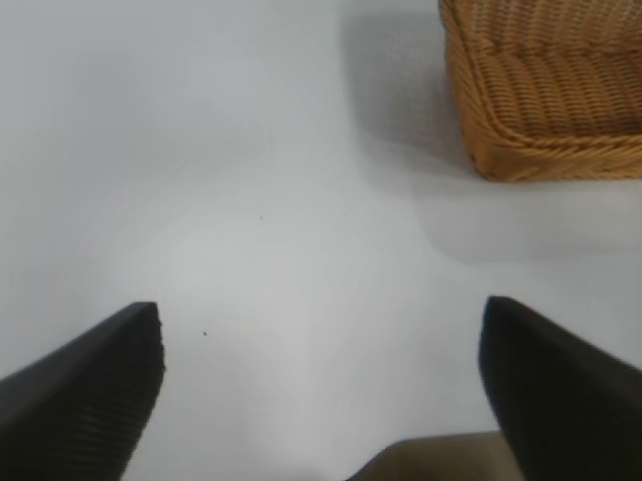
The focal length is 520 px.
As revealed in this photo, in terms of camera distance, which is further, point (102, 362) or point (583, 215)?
point (583, 215)

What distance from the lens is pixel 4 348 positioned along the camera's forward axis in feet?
1.127

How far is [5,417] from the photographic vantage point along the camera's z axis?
0.070m

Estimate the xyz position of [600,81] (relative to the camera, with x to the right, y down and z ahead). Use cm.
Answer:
(23.9, -12.8, 45.8)

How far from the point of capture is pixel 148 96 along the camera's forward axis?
44.2 cm

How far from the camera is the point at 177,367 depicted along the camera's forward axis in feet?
1.135

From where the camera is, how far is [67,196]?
395 millimetres

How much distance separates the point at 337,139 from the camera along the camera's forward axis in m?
0.437

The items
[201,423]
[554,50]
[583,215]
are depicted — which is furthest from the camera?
[554,50]

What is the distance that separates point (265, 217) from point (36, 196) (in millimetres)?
172

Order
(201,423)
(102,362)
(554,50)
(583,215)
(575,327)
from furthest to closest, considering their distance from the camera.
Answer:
(554,50), (583,215), (575,327), (201,423), (102,362)

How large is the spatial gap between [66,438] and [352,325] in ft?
0.965

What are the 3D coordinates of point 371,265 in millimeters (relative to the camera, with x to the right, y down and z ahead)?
(33, 29, 389)

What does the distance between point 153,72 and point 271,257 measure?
0.664 feet

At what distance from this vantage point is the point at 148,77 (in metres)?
0.450

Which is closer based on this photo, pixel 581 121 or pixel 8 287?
pixel 8 287

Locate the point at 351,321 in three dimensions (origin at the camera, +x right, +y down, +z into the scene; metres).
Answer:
(0.017, 0.067, 0.369)

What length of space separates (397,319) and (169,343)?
0.159m

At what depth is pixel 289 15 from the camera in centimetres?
49.4

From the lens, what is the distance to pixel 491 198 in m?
0.422

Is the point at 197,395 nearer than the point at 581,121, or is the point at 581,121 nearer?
the point at 197,395

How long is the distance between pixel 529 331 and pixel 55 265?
357mm

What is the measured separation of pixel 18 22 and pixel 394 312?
416 millimetres
